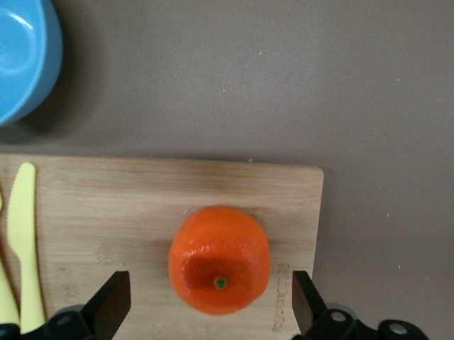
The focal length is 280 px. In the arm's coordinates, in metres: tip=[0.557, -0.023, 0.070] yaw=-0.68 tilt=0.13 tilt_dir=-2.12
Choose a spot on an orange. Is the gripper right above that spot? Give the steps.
Orange: pixel (220, 260)
Spot straight below the gripper: (212, 267)
Error right in the picture ≈ 0.005 m
Error up in the picture ≈ 0.004 m
Picture right, in the arm's axes = (cos(yaw), sin(yaw)) = (cos(-0.68), sin(-0.68)) = (0.778, -0.629)
Picture up, in the arm's axes = (-sin(yaw), cos(yaw)) = (0.629, 0.778)
Move = error right × picture right + error up × picture up = 0.005 × (0.778, -0.629) + 0.004 × (0.629, 0.778) = (0.006, 0.000) m
Goal = tip + move = (0.557, -0.023) + (0.006, 0.000) = (0.563, -0.023) m
Distance to move = √(0.006² + 0.000²) = 0.006 m
Lined up (within 0.02 m)? 0.006 < 0.02, so yes
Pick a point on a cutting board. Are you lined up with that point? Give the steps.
Cutting board: pixel (142, 205)
Spot straight below the gripper: (212, 267)
Error right in the picture ≈ -0.059 m
Error up in the picture ≈ 0.023 m
Picture right, in the arm's axes = (cos(yaw), sin(yaw)) = (cos(-0.68), sin(-0.68)) = (0.778, -0.629)
Picture up, in the arm's axes = (-sin(yaw), cos(yaw)) = (0.629, 0.778)
Move = error right × picture right + error up × picture up = -0.059 × (0.778, -0.629) + 0.023 × (0.629, 0.778) = (-0.031, 0.055) m
Goal = tip + move = (0.557, -0.023) + (-0.031, 0.055) = (0.526, 0.032) m
Distance to move = √((-0.031)² + 0.055²) = 0.063 m
Lined up (within 0.02 m)? 0.063 ≥ 0.02, so no
